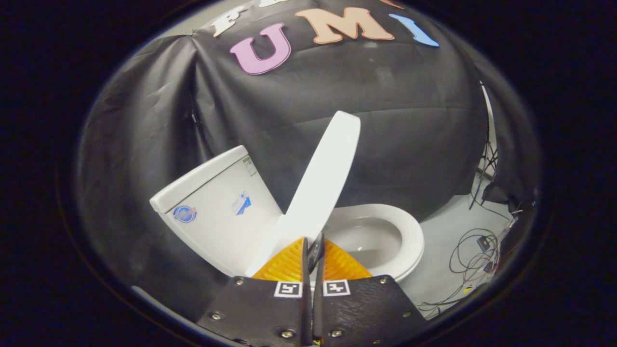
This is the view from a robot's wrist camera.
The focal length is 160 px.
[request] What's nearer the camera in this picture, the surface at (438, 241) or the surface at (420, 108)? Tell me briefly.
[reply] The surface at (420, 108) is in front.
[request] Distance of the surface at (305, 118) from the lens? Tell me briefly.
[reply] It's about 509mm away.
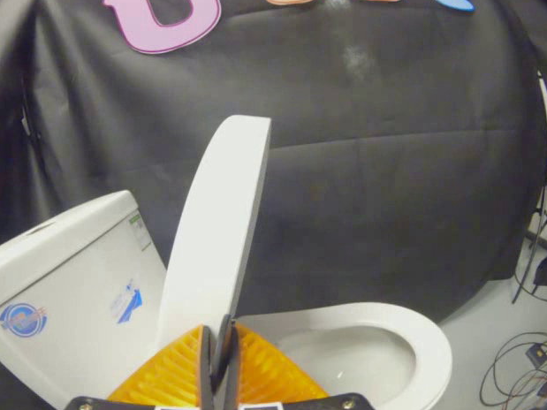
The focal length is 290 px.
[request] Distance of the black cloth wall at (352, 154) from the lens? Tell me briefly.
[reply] It's about 533mm away.
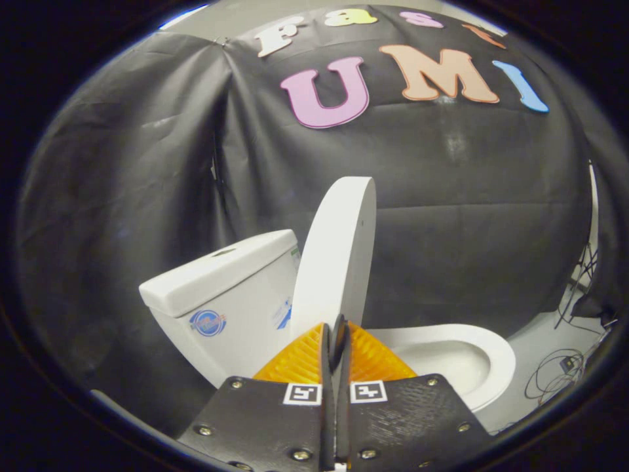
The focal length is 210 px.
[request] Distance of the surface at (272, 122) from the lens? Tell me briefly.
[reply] It's about 619mm away.
